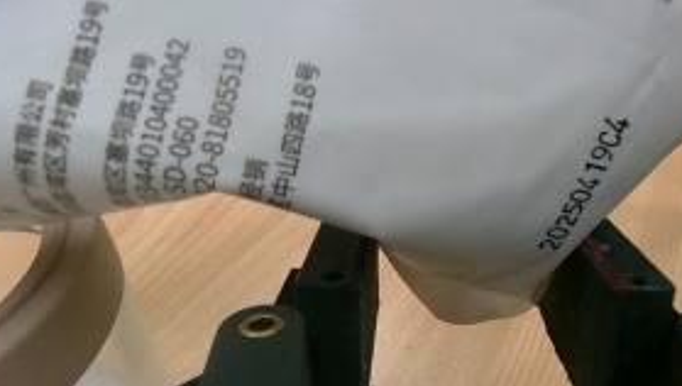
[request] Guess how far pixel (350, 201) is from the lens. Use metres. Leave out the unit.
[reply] 0.061
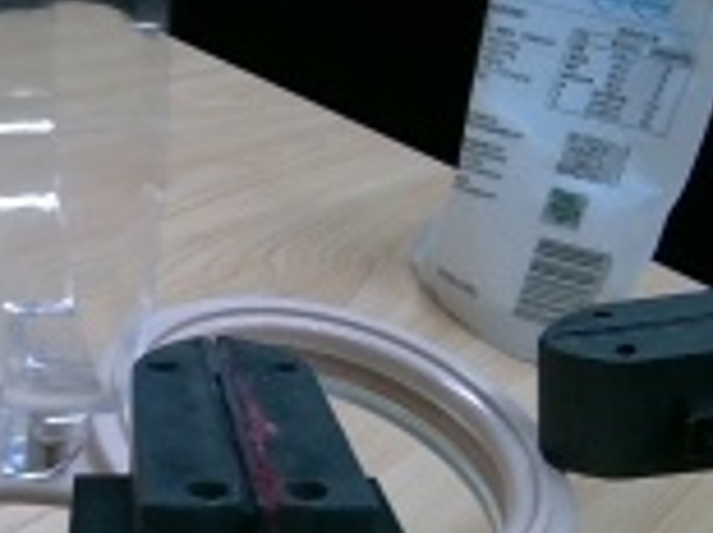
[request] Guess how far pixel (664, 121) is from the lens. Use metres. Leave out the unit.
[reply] 0.364
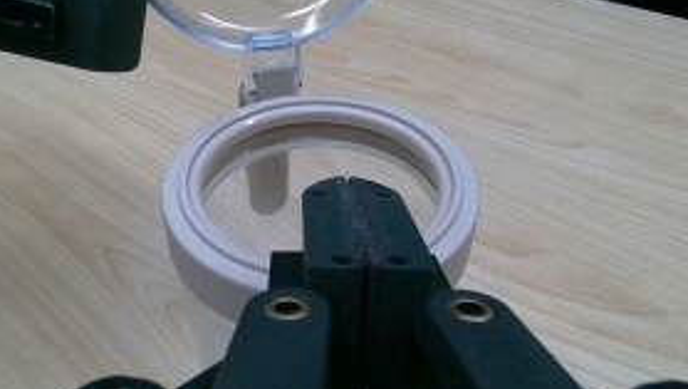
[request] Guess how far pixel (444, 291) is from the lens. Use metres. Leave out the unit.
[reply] 0.079
